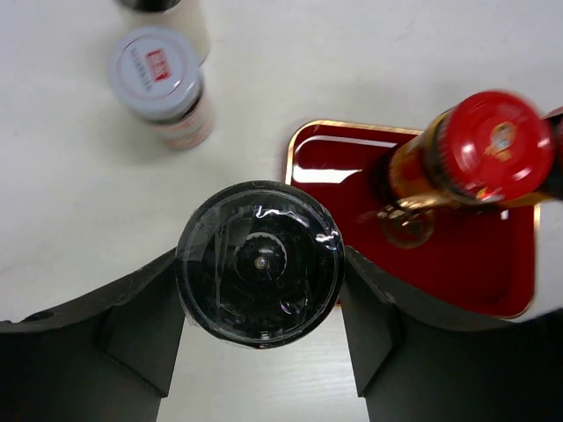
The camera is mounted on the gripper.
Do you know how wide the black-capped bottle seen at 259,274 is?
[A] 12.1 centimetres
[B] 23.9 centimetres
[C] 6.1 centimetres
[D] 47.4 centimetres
C
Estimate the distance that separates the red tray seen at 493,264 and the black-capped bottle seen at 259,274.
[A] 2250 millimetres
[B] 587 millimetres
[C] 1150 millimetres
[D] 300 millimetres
D
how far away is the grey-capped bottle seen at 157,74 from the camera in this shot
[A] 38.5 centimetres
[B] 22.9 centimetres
B
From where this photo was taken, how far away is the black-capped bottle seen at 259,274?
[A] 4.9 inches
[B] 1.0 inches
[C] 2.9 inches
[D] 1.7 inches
A
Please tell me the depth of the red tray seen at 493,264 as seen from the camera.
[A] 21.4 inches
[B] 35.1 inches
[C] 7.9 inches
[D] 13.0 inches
D
